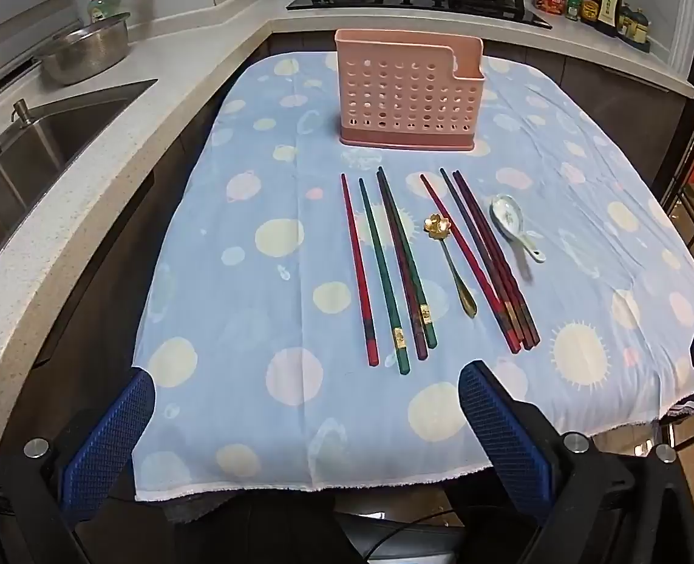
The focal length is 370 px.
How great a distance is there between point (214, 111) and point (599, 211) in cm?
64.2

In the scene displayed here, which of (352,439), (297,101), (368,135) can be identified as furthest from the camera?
(297,101)

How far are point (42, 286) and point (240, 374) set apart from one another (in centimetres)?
21.0

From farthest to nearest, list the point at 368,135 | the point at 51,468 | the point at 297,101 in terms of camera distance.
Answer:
the point at 297,101 → the point at 368,135 → the point at 51,468

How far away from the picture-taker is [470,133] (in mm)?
454

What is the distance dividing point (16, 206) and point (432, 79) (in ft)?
2.76

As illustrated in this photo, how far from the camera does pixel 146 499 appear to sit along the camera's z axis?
9.54 inches

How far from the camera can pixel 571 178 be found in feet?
1.43

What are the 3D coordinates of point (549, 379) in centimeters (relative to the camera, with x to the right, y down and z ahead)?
(17.3, 8.4, 27.6)

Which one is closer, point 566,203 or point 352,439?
point 352,439

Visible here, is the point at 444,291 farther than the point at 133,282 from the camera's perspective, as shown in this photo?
No

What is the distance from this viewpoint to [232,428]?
0.856ft

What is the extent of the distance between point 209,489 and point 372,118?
0.44 metres

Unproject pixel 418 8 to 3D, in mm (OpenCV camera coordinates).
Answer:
(215, -716, 788)

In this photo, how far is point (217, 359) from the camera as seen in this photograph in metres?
0.29

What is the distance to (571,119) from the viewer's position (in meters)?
0.54

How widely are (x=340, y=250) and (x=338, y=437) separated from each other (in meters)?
0.18

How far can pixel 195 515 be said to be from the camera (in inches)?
10.66

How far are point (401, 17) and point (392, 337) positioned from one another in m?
0.81

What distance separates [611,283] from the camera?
1.090 ft

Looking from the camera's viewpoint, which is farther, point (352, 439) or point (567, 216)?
point (567, 216)

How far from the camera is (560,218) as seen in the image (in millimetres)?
390

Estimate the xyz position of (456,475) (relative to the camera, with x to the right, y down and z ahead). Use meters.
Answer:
(0.090, 0.154, 0.261)
